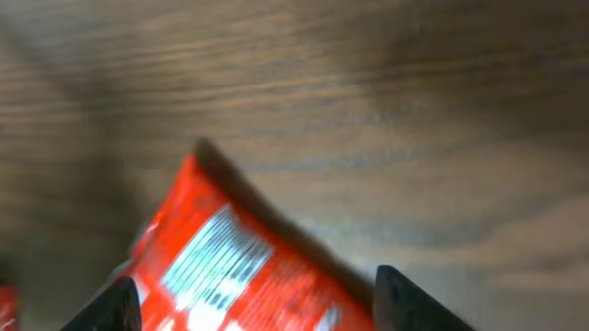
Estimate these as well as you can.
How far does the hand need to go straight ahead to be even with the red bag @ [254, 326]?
Moving straight along its axis, the tool tip reaches the level of the red bag @ [254, 326] after 59 millimetres.

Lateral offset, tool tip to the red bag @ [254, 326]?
The lateral move that lines the hand up with the red bag @ [254, 326] is 3 millimetres to the right.

